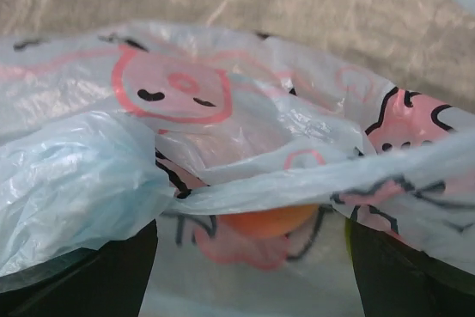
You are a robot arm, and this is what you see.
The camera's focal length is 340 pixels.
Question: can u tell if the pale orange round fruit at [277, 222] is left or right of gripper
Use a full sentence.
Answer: For alignment with the pale orange round fruit at [277, 222], the direction of travel is right.

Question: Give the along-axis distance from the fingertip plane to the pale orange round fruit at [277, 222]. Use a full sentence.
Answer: Counting only the direction the gripper points, the pale orange round fruit at [277, 222] is ahead of the jaw tips by 0.9 inches.

